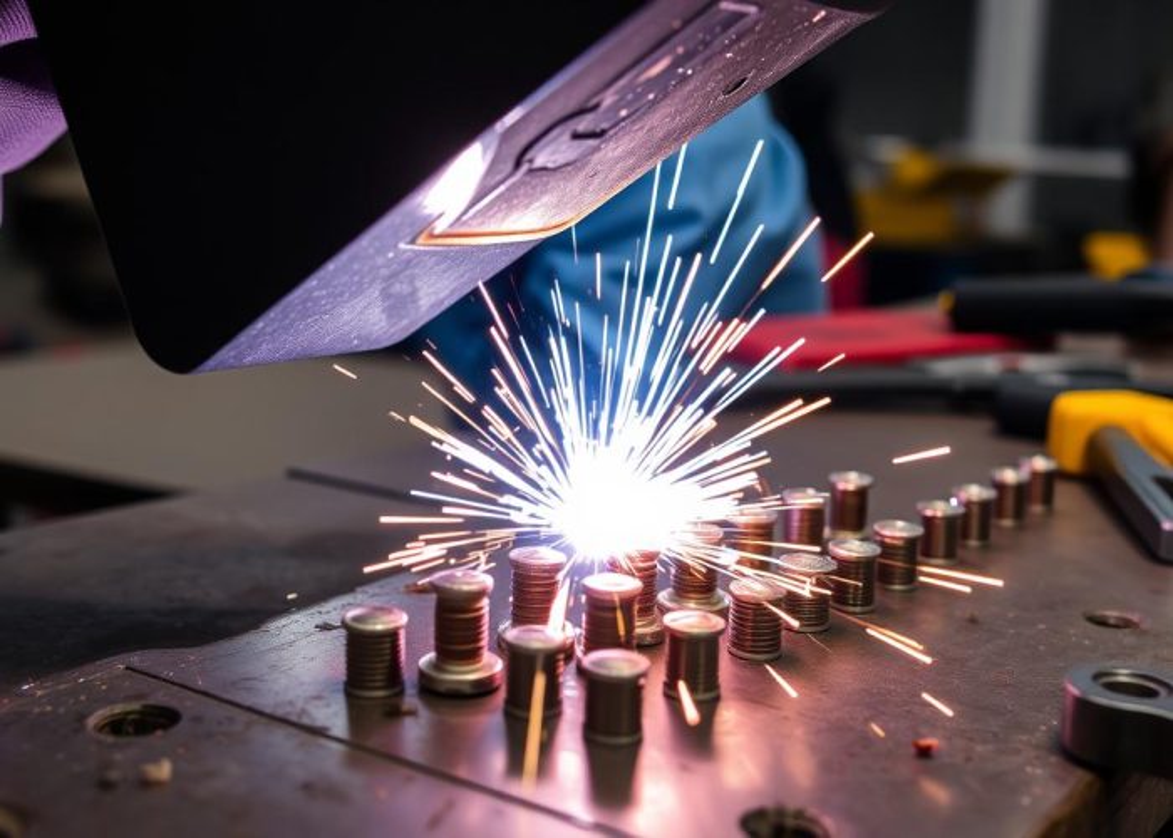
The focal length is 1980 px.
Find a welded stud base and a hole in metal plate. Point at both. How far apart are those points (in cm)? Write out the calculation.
Welded stud base: at (459, 676), depth: about 49.4 cm
Hole in metal plate: at (133, 719), depth: about 48.4 cm
Offset across the image: about 8.0 cm
Depth offset = 49.4 - 48.4 = 1.0 cm
Straight-line distance = sqrt(offset across the image^2 + depth offset^2) = sqrt(8.0^2 + 1.0^2) = 8.1 cm
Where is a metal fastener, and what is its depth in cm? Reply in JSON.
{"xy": [461, 636], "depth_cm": 49.9}
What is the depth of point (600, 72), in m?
0.446
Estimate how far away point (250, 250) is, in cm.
47.7
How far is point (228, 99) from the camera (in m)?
0.478
